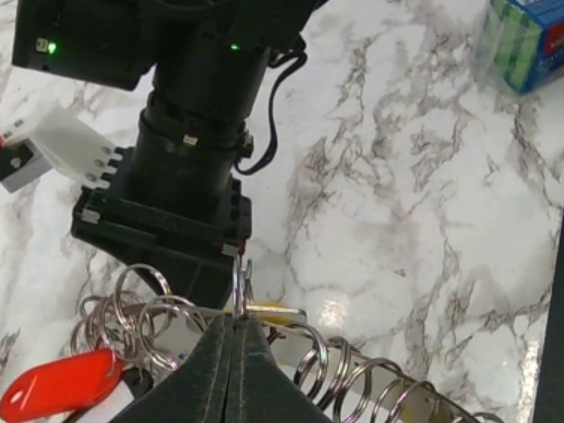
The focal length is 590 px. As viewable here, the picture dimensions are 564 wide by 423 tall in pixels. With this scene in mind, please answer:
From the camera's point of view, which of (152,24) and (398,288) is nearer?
(152,24)

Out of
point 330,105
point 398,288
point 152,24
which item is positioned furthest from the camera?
point 330,105

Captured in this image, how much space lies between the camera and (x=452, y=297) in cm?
43.7

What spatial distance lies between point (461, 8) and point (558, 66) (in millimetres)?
136

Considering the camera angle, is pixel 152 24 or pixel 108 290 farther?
pixel 108 290

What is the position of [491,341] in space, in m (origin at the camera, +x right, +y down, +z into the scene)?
(0.148, 0.092, 0.414)

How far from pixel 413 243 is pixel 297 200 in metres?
0.103

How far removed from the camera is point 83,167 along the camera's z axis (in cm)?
32.1

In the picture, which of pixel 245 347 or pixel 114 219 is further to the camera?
pixel 114 219

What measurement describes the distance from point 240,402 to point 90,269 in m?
0.417

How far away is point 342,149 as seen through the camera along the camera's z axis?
532 mm

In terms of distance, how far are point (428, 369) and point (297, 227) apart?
15.4 cm

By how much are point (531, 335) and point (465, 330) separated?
0.045 meters

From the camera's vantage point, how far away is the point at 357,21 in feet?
2.084

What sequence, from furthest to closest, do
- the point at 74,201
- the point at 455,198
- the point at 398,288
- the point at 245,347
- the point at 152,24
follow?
the point at 74,201
the point at 455,198
the point at 398,288
the point at 152,24
the point at 245,347

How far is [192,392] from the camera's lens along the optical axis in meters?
0.092

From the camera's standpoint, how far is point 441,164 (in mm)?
512

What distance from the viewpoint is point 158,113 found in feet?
0.991

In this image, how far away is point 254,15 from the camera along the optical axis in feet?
0.855

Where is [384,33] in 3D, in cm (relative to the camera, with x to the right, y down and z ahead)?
(10.5, -18.1, 62.0)

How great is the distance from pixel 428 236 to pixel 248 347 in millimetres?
374

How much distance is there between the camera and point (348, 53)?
0.607 metres

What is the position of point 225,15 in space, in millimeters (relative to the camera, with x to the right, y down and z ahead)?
(-25, -85, 262)
